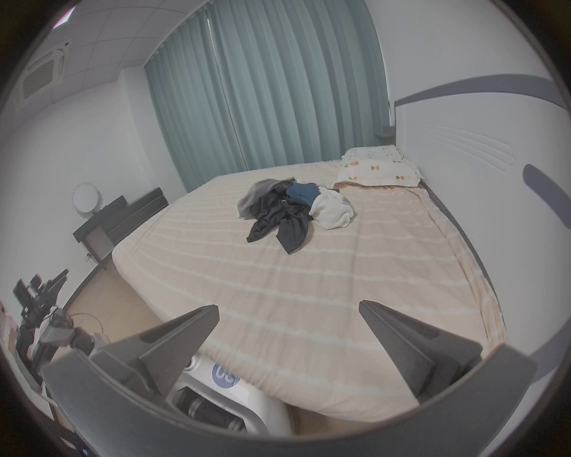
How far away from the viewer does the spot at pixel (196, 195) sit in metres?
1.29 metres
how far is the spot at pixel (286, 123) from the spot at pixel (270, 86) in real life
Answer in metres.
0.43 metres
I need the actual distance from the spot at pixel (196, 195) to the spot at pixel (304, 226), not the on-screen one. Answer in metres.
1.23 metres
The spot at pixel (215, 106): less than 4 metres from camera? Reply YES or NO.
YES
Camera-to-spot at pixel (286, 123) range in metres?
1.44 metres
